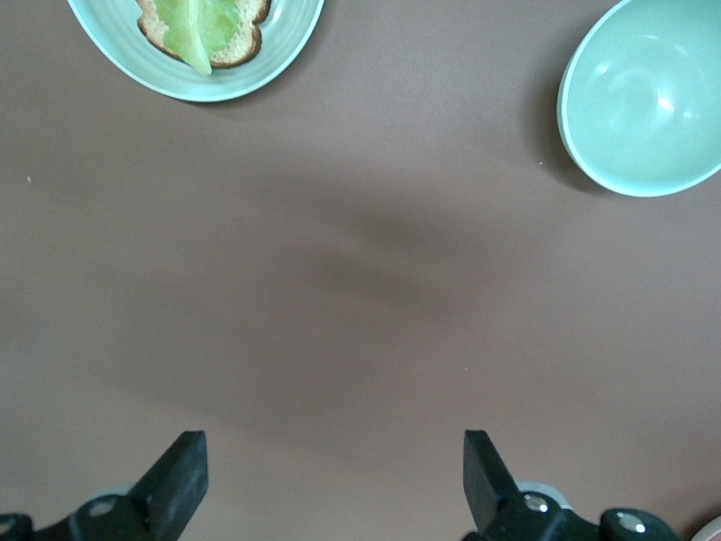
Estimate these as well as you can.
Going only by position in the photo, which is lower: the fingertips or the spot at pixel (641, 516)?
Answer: The spot at pixel (641, 516).
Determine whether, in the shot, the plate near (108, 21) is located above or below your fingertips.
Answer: Above.
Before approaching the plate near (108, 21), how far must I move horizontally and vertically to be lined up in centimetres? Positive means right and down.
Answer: [-18.6, -24.1]
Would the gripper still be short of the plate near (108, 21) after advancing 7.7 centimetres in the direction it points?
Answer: Yep.
